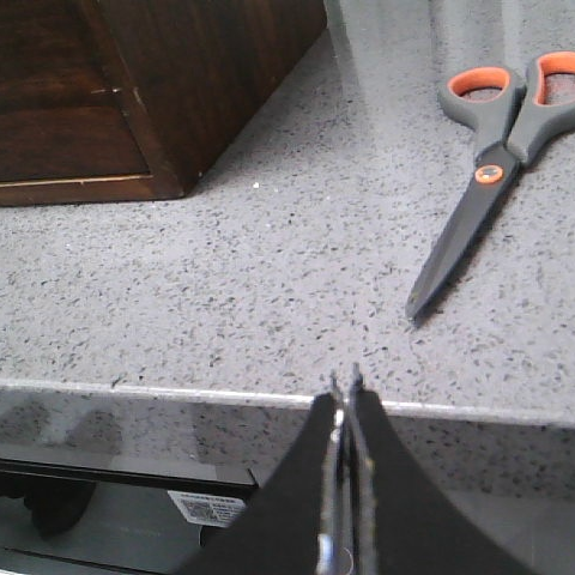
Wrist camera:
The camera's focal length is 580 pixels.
Question: Is the scissors @ (512, 131) sitting left or right of the fingertips?
Answer: right

